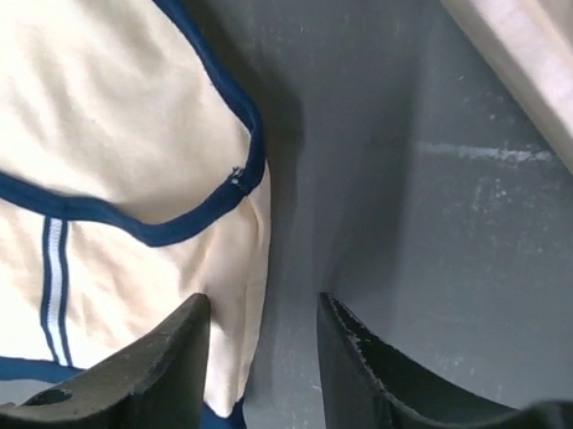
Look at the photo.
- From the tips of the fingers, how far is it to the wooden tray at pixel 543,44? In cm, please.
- 10.3 cm
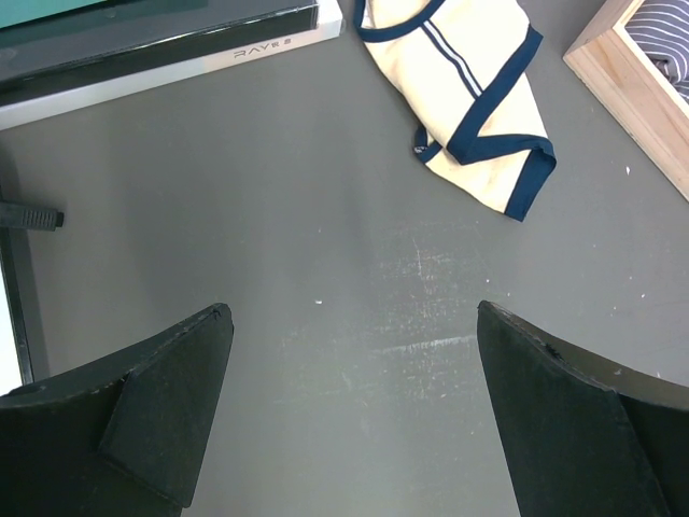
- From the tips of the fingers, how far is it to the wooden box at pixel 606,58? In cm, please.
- 29.1 cm
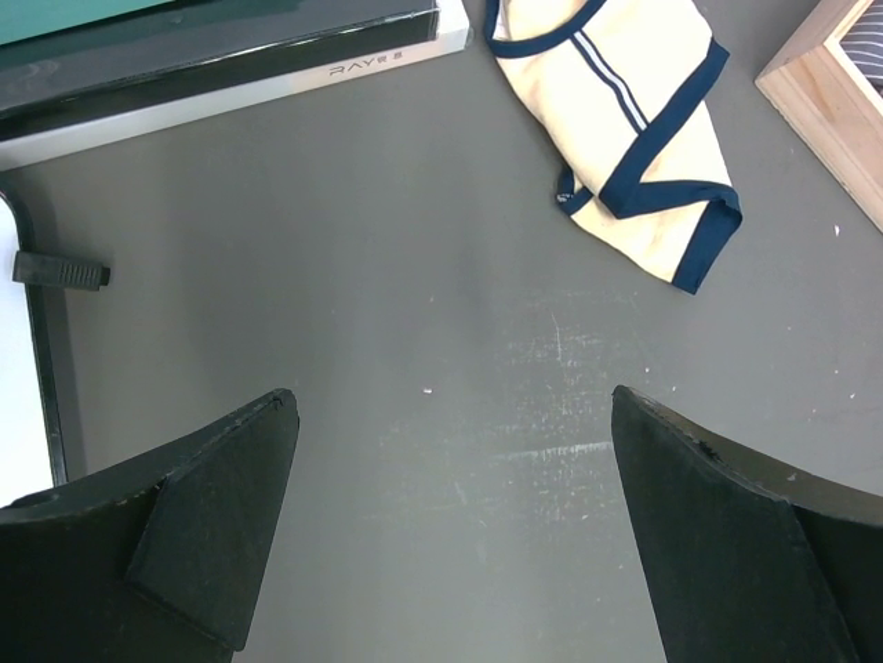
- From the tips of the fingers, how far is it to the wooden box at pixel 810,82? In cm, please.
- 29.3 cm
